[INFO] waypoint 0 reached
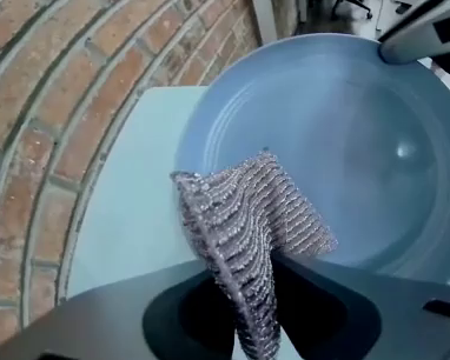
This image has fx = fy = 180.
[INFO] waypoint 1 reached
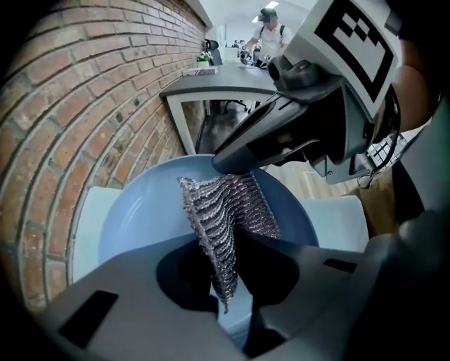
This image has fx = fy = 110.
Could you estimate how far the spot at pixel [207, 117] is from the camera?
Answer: roughly 1563 mm
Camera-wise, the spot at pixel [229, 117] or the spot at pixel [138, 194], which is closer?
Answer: the spot at pixel [138, 194]
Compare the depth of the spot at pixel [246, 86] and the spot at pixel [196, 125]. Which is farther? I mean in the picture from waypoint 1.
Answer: the spot at pixel [196, 125]
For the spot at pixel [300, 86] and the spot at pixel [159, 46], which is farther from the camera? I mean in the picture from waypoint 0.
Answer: the spot at pixel [159, 46]
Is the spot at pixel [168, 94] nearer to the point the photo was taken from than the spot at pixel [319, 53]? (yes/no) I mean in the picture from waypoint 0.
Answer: no
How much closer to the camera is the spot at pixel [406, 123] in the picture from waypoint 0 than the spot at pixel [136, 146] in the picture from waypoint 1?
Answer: 224 mm
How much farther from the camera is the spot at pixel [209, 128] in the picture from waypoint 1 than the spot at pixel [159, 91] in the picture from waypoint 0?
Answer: 1158 mm
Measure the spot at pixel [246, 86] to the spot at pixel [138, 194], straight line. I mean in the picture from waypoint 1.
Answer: roughly 566 mm
